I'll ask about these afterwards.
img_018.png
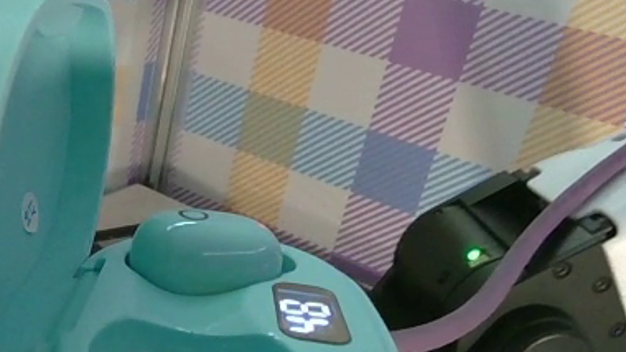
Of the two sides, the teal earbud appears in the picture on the left.
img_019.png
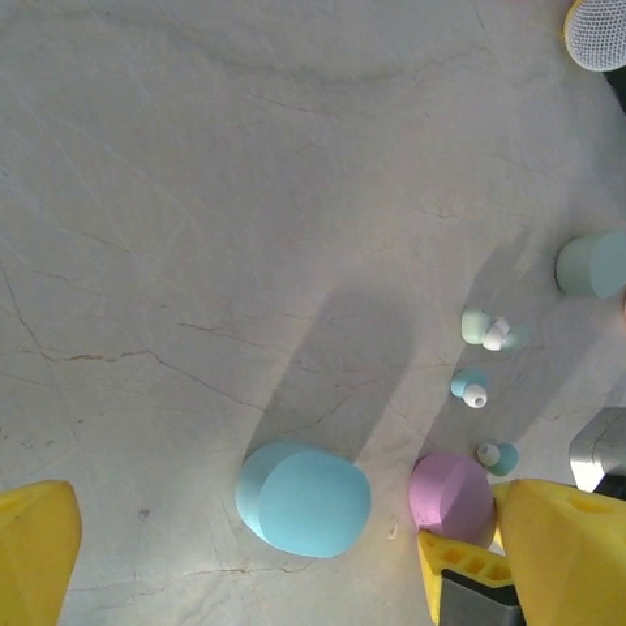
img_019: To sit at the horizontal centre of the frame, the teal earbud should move left.
